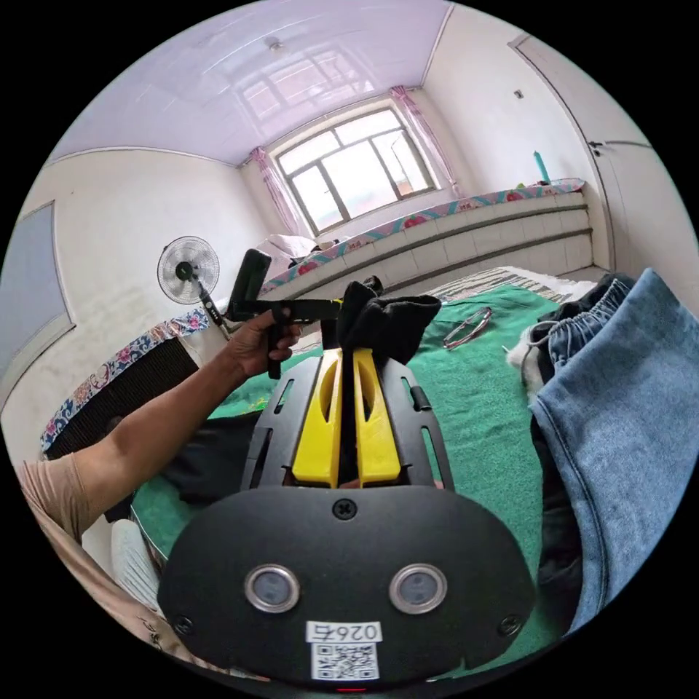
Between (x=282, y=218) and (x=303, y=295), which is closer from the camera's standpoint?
(x=303, y=295)

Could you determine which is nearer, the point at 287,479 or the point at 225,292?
the point at 287,479

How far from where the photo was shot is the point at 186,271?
1.003 meters

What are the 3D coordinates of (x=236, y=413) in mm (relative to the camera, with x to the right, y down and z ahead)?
(-377, 197, 597)

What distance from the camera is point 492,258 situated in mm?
1142

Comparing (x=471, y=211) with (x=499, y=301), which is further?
(x=471, y=211)

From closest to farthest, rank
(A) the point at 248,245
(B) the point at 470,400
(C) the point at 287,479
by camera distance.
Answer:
(C) the point at 287,479 → (B) the point at 470,400 → (A) the point at 248,245

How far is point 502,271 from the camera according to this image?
0.615m

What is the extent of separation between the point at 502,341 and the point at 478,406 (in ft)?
0.539

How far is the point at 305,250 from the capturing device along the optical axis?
8.538 feet

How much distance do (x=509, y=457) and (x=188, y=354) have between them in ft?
5.772

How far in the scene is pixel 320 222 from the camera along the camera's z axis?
10.320 feet

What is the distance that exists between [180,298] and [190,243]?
373mm

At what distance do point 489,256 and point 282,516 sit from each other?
1.638m

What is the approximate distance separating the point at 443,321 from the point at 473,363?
0.173m

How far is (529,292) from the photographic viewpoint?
40.3cm

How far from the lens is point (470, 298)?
51.4 centimetres

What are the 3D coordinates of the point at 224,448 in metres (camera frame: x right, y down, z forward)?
(-0.321, 0.243, 0.430)

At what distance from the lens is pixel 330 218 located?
3102 millimetres

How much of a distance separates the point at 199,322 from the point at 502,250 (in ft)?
7.845

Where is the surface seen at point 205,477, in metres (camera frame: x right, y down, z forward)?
(-0.324, 0.276, 0.338)

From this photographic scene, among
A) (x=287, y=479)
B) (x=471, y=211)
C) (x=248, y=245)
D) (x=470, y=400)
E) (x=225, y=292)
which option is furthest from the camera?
(x=248, y=245)

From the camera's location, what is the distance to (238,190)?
2392 mm
